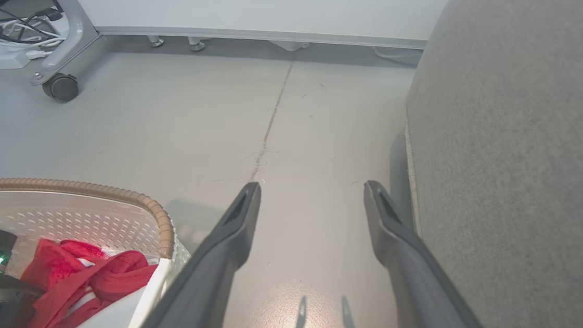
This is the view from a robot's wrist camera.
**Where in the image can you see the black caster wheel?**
x=61, y=87

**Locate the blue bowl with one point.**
I don't see a blue bowl.

